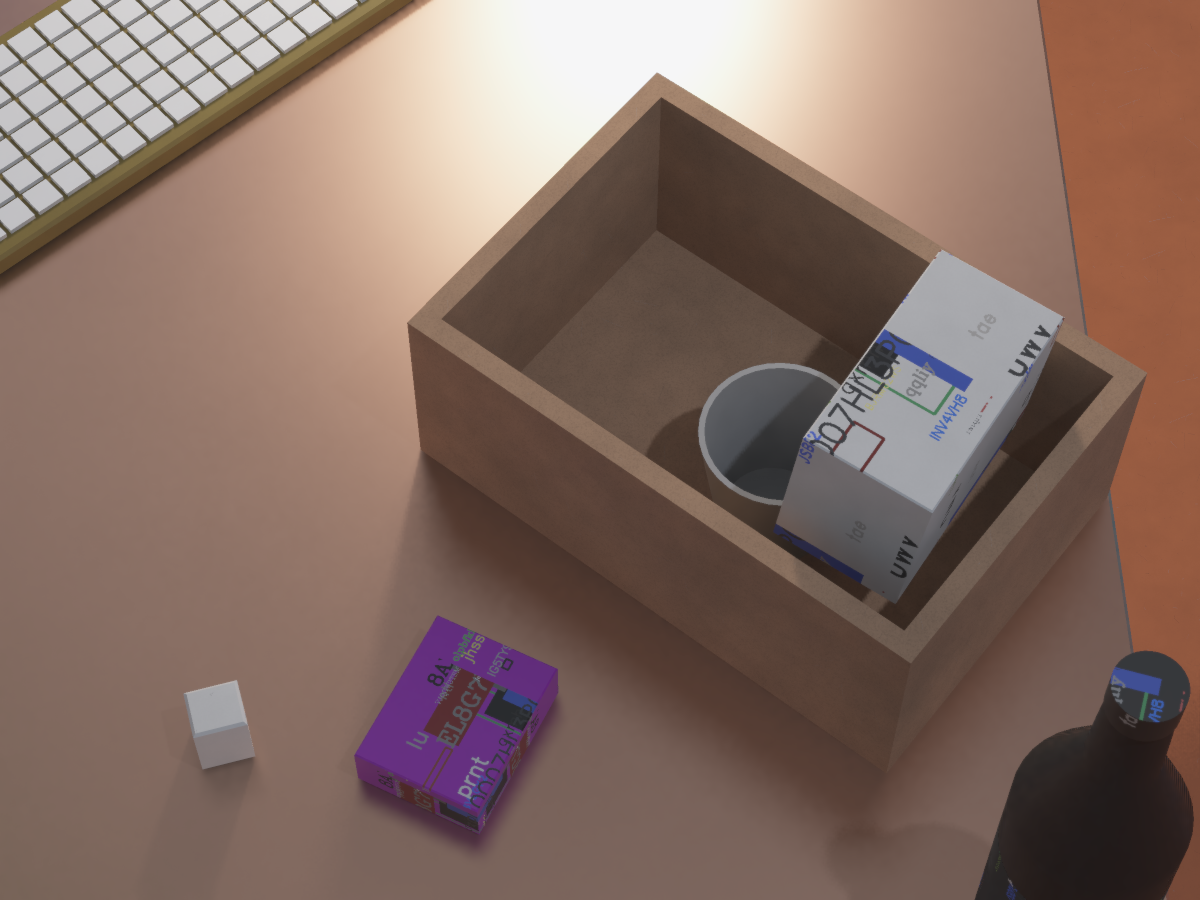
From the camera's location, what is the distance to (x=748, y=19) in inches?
62.05

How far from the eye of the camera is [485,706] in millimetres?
1315

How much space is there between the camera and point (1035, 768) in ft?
3.634

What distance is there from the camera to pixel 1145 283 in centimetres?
223.5

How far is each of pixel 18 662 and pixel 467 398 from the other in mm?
263

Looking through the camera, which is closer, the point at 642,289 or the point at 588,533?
the point at 588,533

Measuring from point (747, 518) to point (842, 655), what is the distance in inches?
4.05

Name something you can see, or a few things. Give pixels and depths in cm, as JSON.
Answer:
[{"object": "block", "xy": [219, 724], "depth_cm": 129.8}, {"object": "bottle", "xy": [1100, 799], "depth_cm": 106.9}]

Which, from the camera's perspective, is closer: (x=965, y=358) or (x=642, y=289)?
(x=965, y=358)

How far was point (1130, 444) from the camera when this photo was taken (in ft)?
7.066

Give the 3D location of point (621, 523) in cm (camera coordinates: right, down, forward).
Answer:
(1.1, 3.6, 132.3)

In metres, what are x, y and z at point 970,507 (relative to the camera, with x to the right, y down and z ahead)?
(0.192, 0.030, 1.402)

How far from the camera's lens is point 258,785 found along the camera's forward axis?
1.323m

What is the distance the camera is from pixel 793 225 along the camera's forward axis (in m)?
1.398

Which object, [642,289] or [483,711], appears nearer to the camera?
[483,711]

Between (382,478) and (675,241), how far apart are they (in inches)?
8.50

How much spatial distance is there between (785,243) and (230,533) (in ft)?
1.071

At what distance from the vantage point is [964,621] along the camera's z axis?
1.275 m
